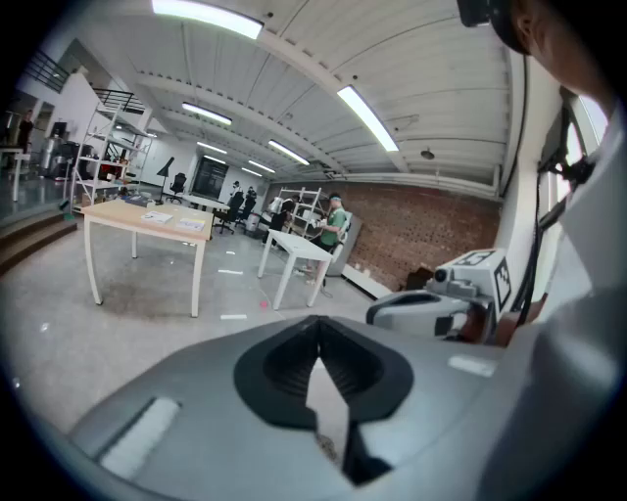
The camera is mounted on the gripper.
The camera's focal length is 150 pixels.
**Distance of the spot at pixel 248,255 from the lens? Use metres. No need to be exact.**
2.81

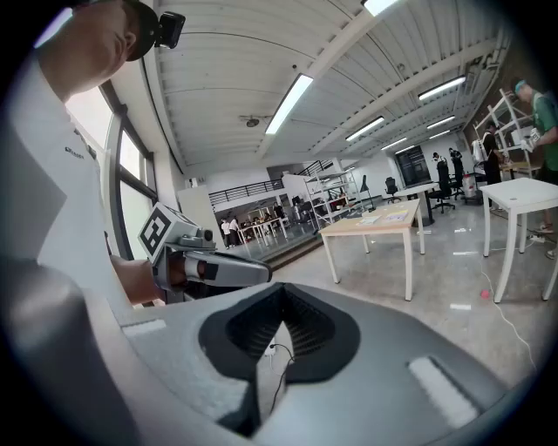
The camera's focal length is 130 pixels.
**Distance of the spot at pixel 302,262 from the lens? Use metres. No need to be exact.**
2.71

